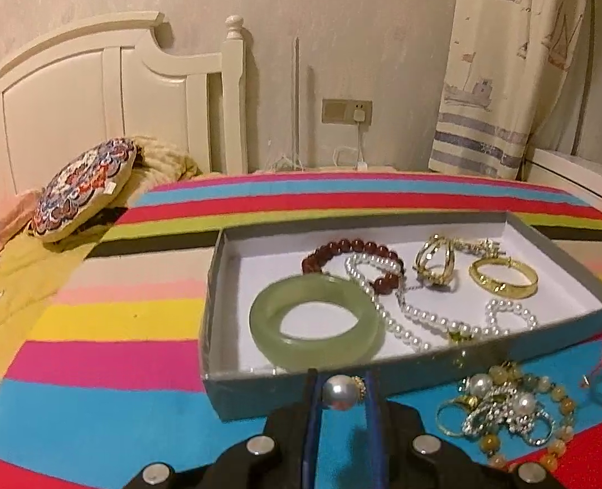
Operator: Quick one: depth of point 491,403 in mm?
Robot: About 139 mm
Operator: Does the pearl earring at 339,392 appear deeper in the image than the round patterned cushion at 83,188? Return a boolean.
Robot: False
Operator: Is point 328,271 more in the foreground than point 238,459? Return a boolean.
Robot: False
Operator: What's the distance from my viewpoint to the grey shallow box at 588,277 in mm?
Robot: About 213 mm
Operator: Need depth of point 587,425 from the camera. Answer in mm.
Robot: About 123 mm
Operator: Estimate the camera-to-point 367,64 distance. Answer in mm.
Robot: About 1090 mm
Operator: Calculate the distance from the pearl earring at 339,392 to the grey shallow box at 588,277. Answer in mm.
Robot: About 247 mm
